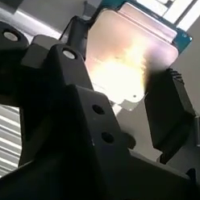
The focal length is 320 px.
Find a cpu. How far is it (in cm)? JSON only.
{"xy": [131, 48], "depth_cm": 14.4}
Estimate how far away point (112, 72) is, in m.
0.15
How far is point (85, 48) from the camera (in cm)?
13.8
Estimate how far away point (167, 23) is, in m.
0.14
